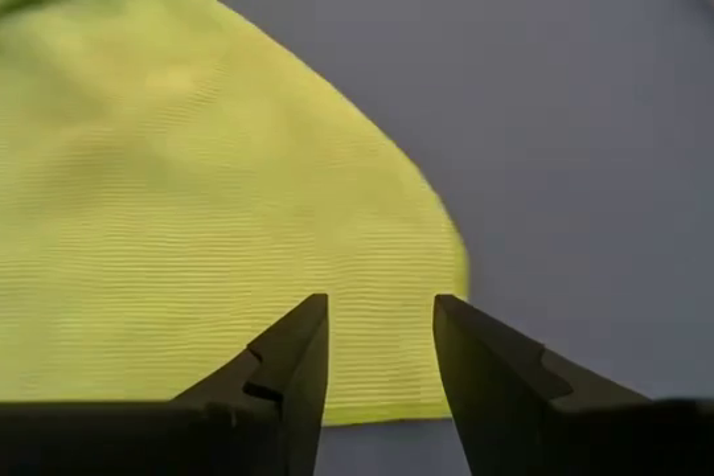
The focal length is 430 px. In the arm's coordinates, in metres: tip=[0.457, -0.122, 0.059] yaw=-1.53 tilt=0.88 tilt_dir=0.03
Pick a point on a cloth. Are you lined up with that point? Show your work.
Cloth: pixel (160, 187)
Going straight down, the gripper lands at: (367, 359)
Gap right in the picture ~ -0.085 m
Gap up in the picture ~ 0.072 m
Picture right, in the arm's axes = (cos(yaw), sin(yaw)) = (cos(-1.53), sin(-1.53)) = (0.041, -0.999)
Picture up, in the arm's axes = (-sin(yaw), cos(yaw)) = (0.999, 0.041)
Move = gap right * picture right + gap up * picture up = -0.085 * (0.041, -0.999) + 0.072 * (0.999, 0.041) = (0.068, 0.088) m
Target = tip + move = (0.457, -0.122) + (0.068, 0.088) = (0.525, -0.034) m
Length of the move = sqrt(0.068**2 + 0.088**2) = 0.111 m
Lined up (within 0.02 m)? 0.111 >= 0.02, so no
